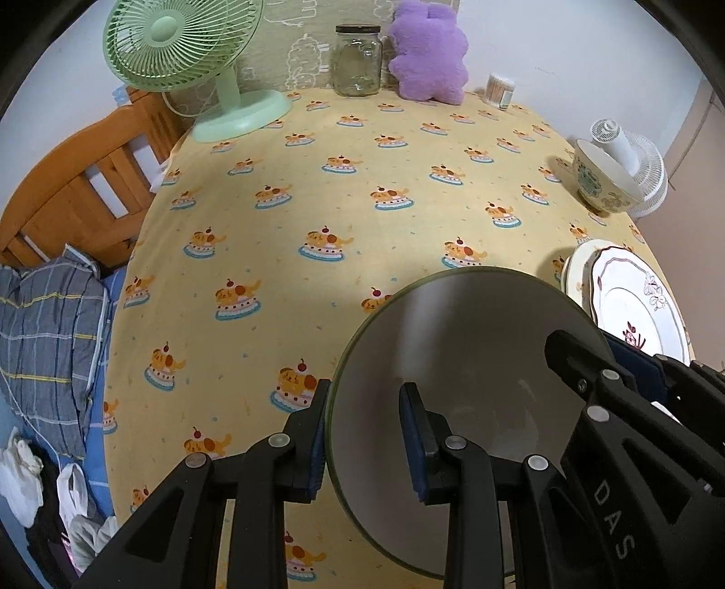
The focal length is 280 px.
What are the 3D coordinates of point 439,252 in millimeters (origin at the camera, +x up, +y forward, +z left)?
(53, 219, -61)

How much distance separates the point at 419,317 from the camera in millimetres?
116

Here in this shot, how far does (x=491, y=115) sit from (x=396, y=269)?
0.414m

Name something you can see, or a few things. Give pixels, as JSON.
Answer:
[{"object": "patterned cream bowl", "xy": [602, 181]}]

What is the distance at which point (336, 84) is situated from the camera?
355 mm

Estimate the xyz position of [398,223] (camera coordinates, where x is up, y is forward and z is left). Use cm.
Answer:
(8.1, 23.1, -2.8)

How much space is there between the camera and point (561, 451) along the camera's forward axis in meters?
0.098

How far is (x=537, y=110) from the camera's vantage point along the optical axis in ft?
1.514

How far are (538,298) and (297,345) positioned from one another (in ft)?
0.481

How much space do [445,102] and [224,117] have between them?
14.60 inches

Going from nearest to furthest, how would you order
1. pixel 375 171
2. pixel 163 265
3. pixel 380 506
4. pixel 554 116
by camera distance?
pixel 380 506, pixel 163 265, pixel 375 171, pixel 554 116

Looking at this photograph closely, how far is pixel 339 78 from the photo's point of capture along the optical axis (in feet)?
1.112

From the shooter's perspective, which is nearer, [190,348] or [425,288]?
[425,288]

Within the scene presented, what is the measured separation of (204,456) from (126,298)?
226mm

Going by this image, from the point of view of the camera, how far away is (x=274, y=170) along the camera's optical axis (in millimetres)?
263

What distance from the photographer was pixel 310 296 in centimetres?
19.8

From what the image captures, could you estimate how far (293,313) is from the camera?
0.631ft

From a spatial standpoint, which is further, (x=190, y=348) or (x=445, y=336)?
(x=190, y=348)
